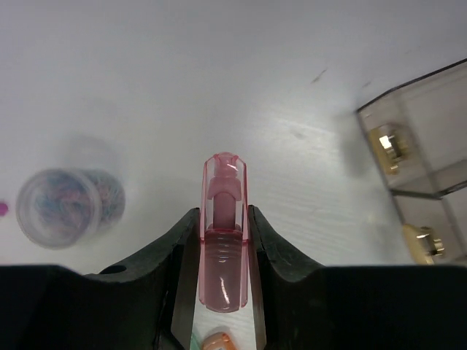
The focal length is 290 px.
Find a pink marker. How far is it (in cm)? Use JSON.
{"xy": [224, 204], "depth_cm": 14.8}
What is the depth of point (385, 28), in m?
0.259
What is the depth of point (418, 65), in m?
0.258
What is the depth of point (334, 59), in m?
0.259
